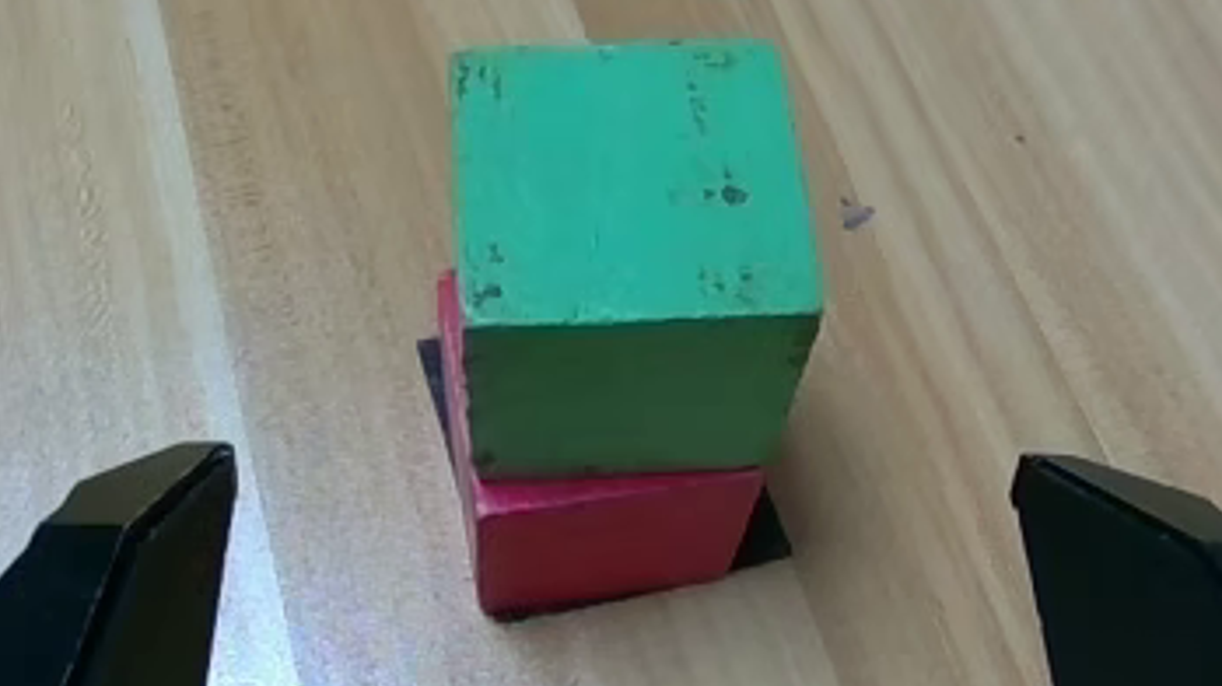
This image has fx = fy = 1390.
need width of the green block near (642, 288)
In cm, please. 4.0
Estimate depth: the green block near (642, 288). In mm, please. 154
